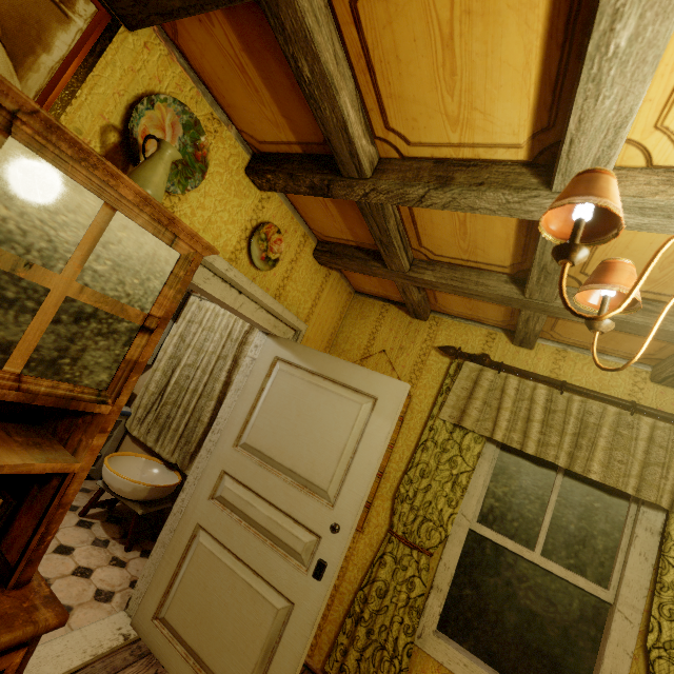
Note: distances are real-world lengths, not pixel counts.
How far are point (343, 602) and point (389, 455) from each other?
1114mm

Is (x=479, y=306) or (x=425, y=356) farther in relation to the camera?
(x=425, y=356)

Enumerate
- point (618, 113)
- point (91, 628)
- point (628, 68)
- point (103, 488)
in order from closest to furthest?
point (628, 68), point (618, 113), point (91, 628), point (103, 488)

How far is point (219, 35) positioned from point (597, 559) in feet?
11.2

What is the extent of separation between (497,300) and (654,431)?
49.0 inches

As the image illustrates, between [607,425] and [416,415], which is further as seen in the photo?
[416,415]

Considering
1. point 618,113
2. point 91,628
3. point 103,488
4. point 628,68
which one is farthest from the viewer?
point 103,488

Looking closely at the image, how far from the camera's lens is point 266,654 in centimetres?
183

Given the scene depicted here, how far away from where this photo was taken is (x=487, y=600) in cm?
229

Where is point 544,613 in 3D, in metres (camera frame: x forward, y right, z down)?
(2.16, 1.33, 1.77)

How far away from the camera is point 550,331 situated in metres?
2.43

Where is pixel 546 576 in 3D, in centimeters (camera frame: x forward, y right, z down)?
(221, 137, 157)

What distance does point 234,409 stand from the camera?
2414 millimetres

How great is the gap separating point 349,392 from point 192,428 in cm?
216

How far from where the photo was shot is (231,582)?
6.61 feet

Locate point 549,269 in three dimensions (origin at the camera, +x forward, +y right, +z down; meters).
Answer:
(1.57, 0.99, -0.32)

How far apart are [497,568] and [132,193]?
2955 millimetres

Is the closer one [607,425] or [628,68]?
[628,68]

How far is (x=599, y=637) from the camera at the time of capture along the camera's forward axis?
2.03 meters

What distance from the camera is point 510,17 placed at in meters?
0.86

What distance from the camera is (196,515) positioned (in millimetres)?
2250

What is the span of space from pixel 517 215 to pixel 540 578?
2342 millimetres

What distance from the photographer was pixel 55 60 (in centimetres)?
110
